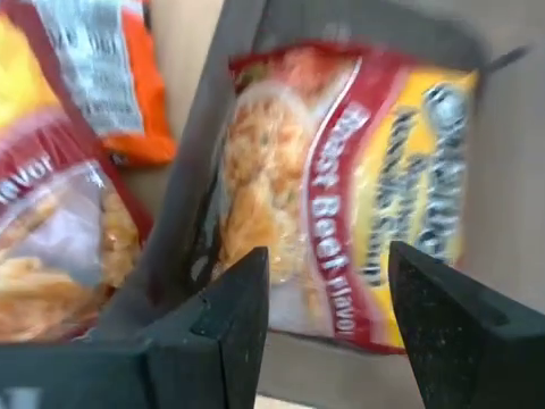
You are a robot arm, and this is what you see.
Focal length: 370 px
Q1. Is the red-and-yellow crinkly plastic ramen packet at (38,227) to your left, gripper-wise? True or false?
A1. true

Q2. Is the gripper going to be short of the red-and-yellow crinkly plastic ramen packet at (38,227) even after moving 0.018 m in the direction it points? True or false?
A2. false

